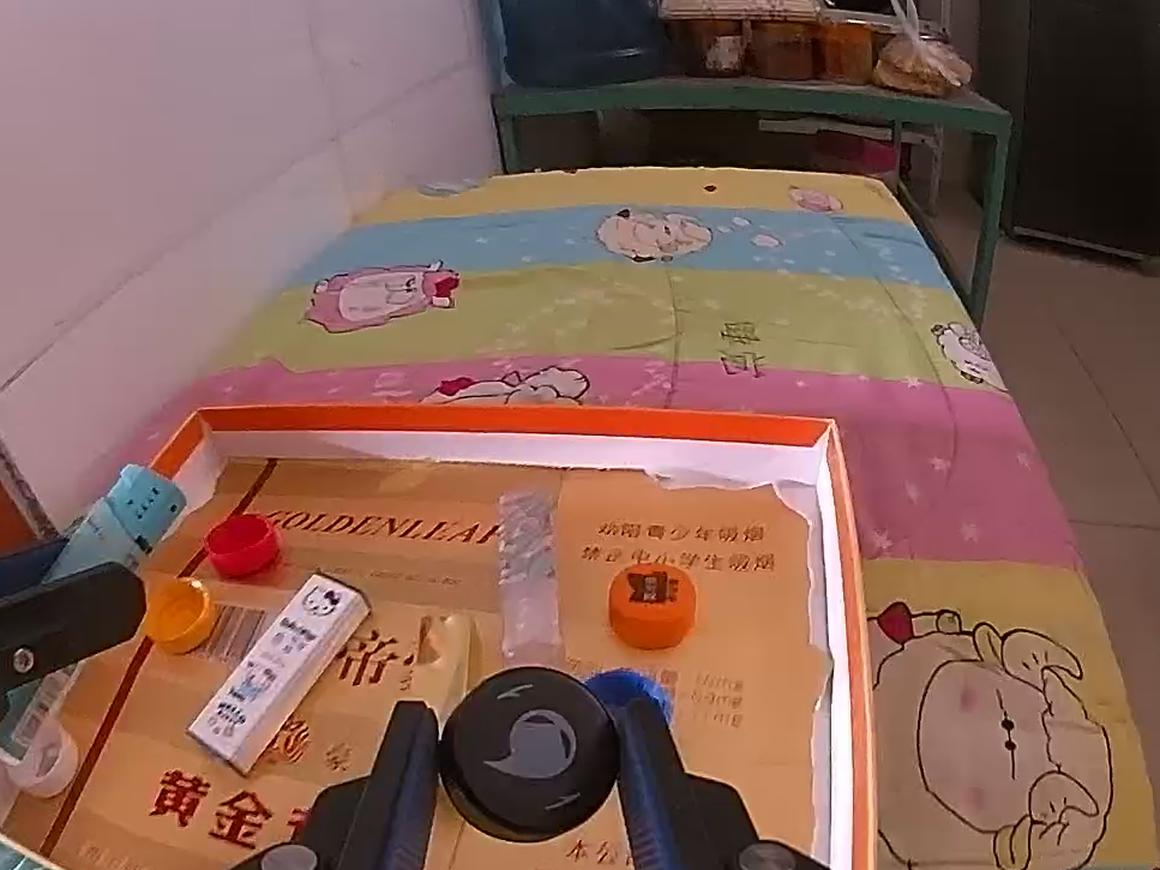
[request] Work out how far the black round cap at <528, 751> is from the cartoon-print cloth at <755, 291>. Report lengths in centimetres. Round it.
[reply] 39 cm
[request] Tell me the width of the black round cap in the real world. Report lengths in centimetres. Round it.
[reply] 3 cm
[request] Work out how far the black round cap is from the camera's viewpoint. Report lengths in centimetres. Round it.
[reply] 11 cm
